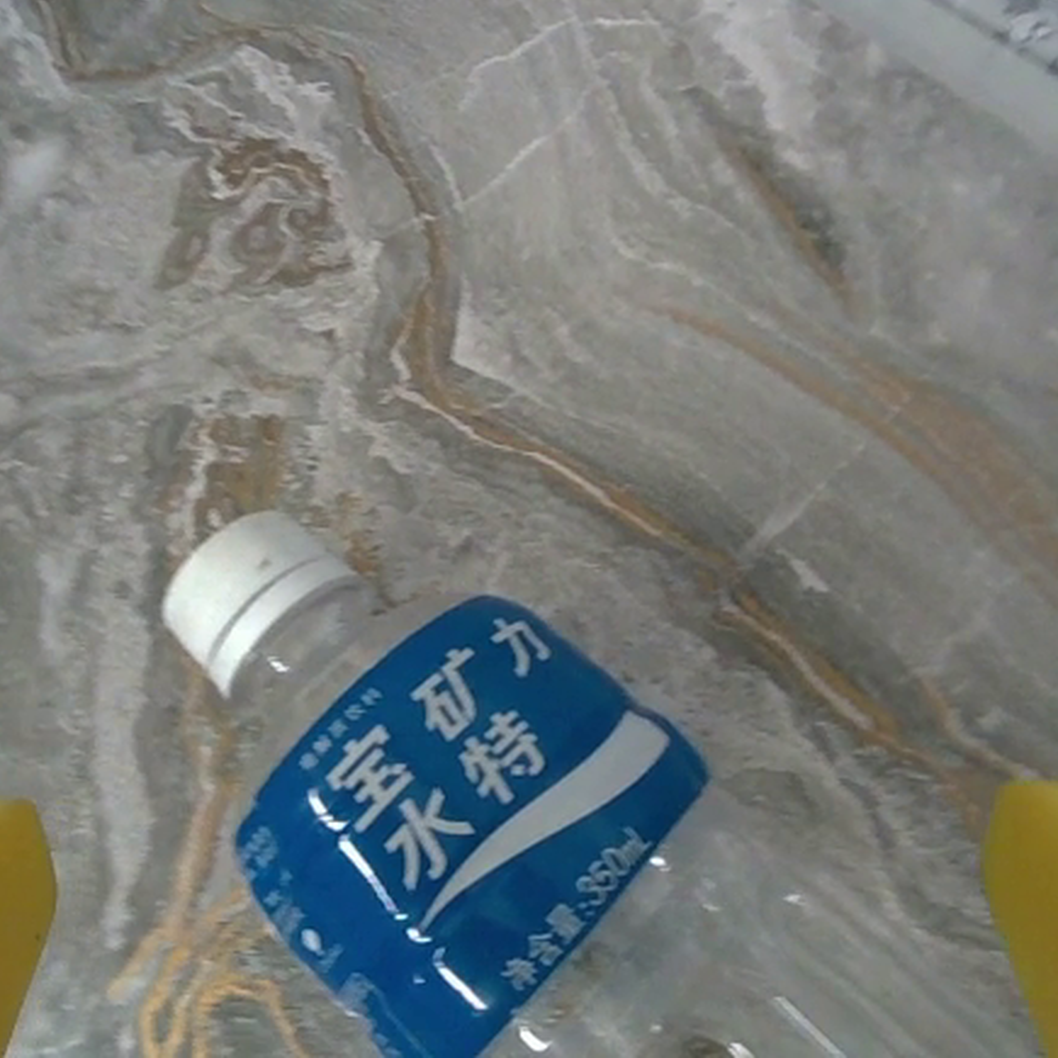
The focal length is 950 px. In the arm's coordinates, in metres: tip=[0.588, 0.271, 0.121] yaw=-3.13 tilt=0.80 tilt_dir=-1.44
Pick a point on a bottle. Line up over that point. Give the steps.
Bottle: at (499, 857)
Where the gripper would land: (550, 831)
Offset right in the image ≈ -0.007 m
Offset up in the image ≈ -0.004 m
Image right, in the arm's axes = (cos(yaw), sin(yaw)) = (cos(-3.13), sin(-3.13)) = (-1.000, -0.012)
Image up, in the arm's axes = (-sin(yaw), cos(yaw)) = (0.012, -1.000)
Move = offset right × image right + offset up × image up = -0.007 × (-1.000, -0.012) + (-0.004) × (0.012, -1.000) = (0.007, 0.004) m
Target = tip + move = (0.588, 0.271) + (0.007, 0.004) = (0.595, 0.275) m
Length of the move = √(0.007² + 0.004²) = 0.008 m
Lined up already (within 0.02 m)? 0.008 < 0.02, so yes
